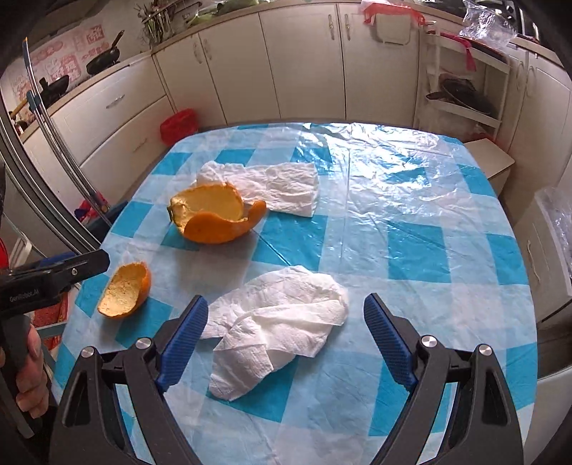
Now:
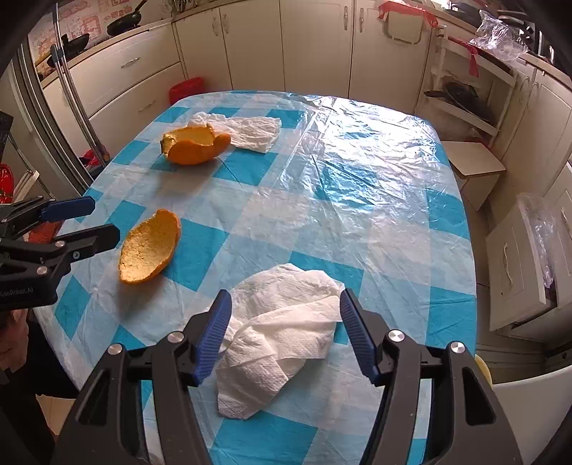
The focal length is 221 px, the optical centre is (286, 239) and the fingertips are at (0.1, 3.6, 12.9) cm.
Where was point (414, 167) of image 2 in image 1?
[470, 209]
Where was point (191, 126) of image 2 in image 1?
[204, 184]
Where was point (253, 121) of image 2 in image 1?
[281, 170]
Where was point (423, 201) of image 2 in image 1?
[488, 252]
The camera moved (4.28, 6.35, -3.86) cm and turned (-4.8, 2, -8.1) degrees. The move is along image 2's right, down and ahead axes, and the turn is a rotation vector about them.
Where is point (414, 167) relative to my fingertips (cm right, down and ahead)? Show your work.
In image 1: (470, 209)
Lens distortion: too large to triangulate
Depth by eye ~ 21.0 cm
Right of the camera ~ 14.6 cm
Down from the camera ~ -8.2 cm
Offset = (right, down, depth) - fingertips = (14.6, -8.2, 21.0) - (0.1, 3.6, 12.9) = (14.5, -11.8, 8.1) cm
Would the fingertips close on that exact spot? no
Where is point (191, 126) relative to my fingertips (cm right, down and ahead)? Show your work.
In image 1: (204, 184)
Lens distortion: too large to triangulate
Depth by eye ~ 25.3 cm
Right of the camera ~ -12.9 cm
Down from the camera ~ -15.6 cm
Offset = (right, down, depth) - fingertips = (-12.9, -15.6, 25.3) - (0.1, 3.6, 12.9) = (-13.0, -19.2, 12.4) cm
Would the fingertips close on that exact spot? no
